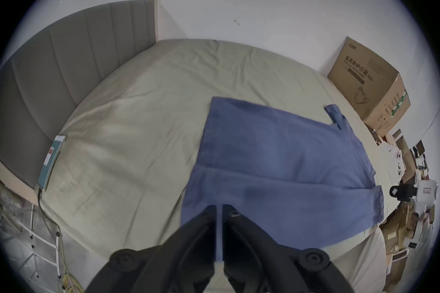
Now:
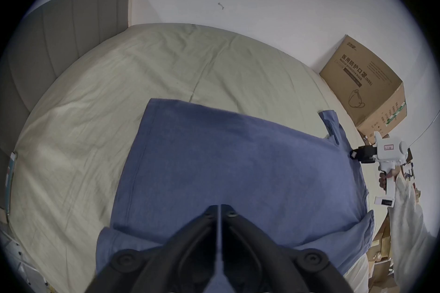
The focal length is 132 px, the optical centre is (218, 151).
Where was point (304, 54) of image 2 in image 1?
[312, 59]
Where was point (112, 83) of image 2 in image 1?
[173, 86]
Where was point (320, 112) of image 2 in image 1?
[325, 107]
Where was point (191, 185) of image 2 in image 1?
[248, 142]
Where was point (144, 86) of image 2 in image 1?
[201, 89]
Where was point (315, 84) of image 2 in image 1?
[322, 86]
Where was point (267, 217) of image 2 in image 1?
[293, 164]
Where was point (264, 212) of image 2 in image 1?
[291, 161]
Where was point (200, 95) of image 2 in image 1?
[241, 96]
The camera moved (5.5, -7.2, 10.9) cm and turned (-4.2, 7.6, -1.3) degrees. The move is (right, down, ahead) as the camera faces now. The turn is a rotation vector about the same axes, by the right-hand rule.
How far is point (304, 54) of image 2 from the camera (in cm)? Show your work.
In image 1: (312, 59)
Lens distortion: too large to triangulate
Depth ≈ 69.1 cm
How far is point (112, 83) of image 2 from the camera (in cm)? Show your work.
In image 1: (173, 86)
Lens distortion: too large to triangulate
Depth ≈ 19.2 cm
